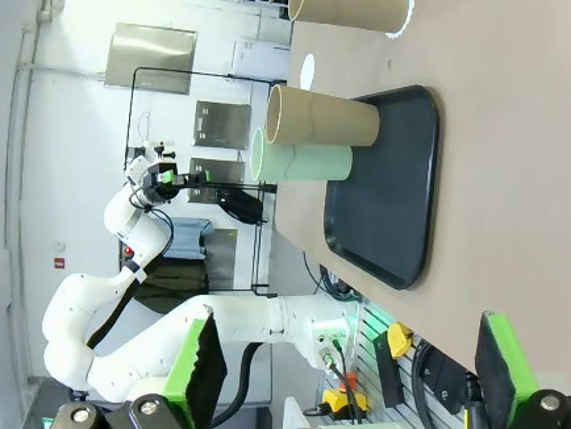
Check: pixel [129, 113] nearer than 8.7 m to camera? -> yes
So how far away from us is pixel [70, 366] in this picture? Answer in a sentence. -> From where the picture was taken, pixel [70, 366] is about 0.94 m away.
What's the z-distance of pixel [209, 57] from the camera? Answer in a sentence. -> The range from the camera to pixel [209, 57] is 4.31 m.
